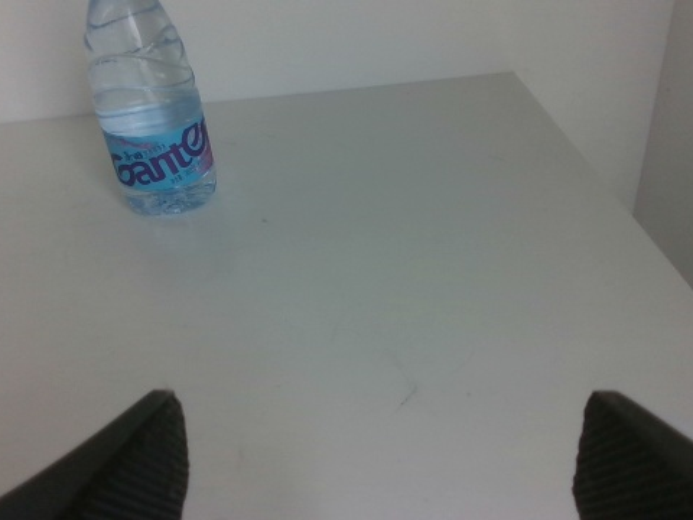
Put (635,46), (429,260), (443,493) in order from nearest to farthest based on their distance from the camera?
(443,493)
(429,260)
(635,46)

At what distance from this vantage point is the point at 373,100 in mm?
624

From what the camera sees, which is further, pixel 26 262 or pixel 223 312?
pixel 26 262

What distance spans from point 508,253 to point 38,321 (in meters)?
0.279

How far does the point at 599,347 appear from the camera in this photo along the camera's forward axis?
32.7cm

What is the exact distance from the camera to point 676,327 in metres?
0.337

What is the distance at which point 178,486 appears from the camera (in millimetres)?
114

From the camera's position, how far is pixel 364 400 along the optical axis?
0.305 meters

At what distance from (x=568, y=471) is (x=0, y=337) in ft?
0.982

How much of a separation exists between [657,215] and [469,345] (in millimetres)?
495

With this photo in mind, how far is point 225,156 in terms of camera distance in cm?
54.0

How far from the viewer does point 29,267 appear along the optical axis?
0.417m

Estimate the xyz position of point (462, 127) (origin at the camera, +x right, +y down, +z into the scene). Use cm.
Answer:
(9.9, -11.3, 56.0)

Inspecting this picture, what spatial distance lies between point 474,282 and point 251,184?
0.202 m

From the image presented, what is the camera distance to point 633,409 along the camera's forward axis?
0.346 feet

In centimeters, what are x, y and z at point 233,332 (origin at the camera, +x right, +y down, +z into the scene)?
(-6.1, 3.9, 35.2)

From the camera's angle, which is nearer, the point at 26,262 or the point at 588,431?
the point at 588,431
